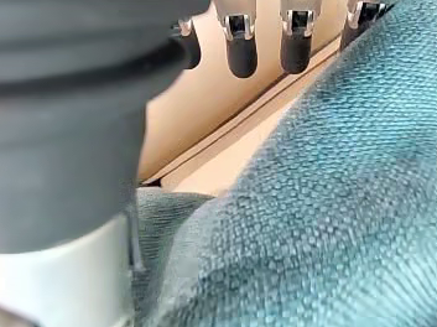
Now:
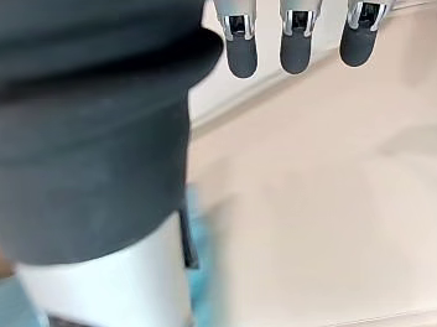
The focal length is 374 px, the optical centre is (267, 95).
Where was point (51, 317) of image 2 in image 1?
on the gripper
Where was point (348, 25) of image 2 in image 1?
on the gripper
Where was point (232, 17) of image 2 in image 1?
on the gripper
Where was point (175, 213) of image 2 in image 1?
on the gripper
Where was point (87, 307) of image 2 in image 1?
on the gripper
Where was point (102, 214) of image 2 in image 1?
on the gripper
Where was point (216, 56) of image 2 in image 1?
on the gripper
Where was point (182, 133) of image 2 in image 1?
on the gripper
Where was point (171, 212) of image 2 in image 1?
on the gripper
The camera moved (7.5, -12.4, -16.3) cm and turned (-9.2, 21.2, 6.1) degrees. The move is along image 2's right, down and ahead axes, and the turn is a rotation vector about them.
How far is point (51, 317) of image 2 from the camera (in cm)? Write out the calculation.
In image 1: it moves with the camera, so can't triangulate
Depth ≈ 6.2 cm
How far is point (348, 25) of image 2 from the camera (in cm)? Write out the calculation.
In image 1: it moves with the camera, so can't triangulate
Depth ≈ 16.0 cm
